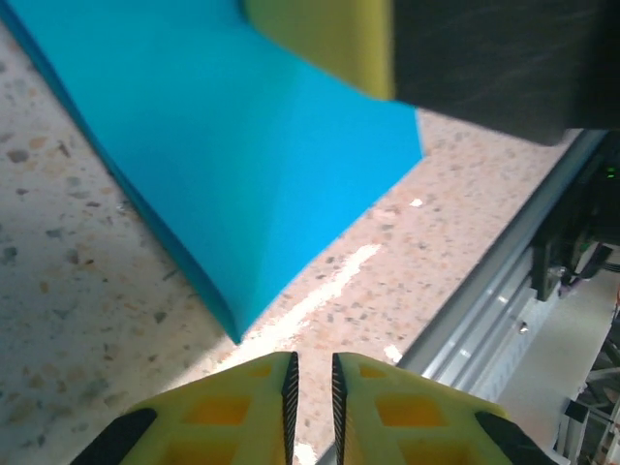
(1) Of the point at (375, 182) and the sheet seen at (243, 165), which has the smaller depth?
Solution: The sheet seen at (243, 165).
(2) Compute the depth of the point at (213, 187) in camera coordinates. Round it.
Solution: 9 centimetres.
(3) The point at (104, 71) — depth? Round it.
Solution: 7 centimetres.
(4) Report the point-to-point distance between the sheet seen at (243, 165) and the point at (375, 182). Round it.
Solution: 5 centimetres.
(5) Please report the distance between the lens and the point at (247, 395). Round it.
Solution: 7 centimetres.
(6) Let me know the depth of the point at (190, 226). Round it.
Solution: 9 centimetres.
